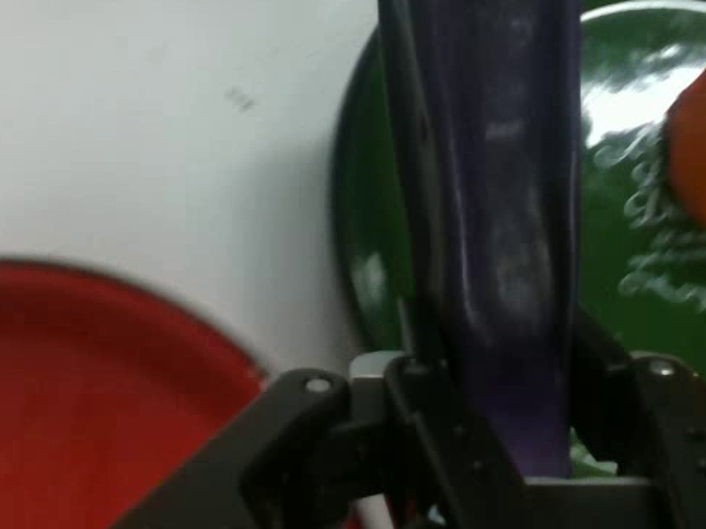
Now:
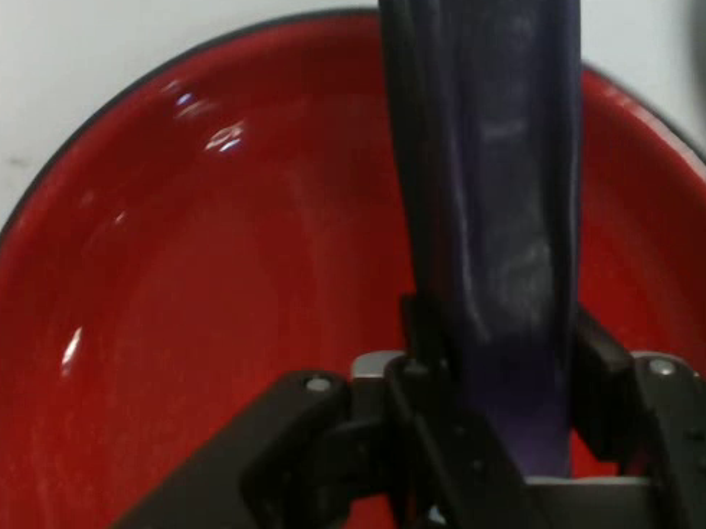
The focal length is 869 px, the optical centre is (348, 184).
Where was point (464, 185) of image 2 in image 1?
moved
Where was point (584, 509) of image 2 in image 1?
on the gripper
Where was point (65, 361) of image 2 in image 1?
out of view
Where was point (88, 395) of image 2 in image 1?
out of view
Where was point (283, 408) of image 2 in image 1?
on the gripper
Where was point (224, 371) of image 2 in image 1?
out of view
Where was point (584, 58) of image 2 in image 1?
[224, 282]
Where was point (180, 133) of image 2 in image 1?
out of view
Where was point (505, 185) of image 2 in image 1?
moved
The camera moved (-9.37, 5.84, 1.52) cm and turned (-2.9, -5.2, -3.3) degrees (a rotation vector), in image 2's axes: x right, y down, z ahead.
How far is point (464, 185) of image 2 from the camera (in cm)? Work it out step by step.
In image 1: it moved, so can't triangulate
Depth ≈ 15.1 cm
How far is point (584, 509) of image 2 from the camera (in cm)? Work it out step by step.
In image 1: it moves with the camera, so can't triangulate
Depth ≈ 10.3 cm
